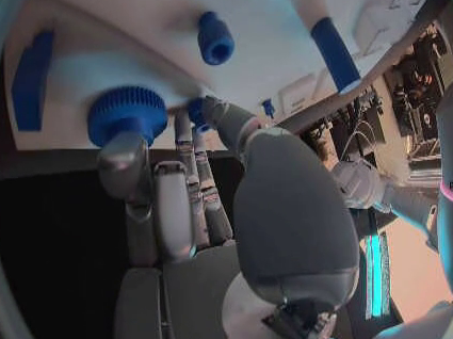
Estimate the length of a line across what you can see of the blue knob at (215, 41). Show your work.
Real size ≈ 2.1 cm
Edges: (215, 14), (215, 65)
Apparent size = 65 - 14 = 51 px
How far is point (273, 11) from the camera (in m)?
0.06
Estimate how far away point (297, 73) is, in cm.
13.9
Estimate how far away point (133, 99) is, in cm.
7.4
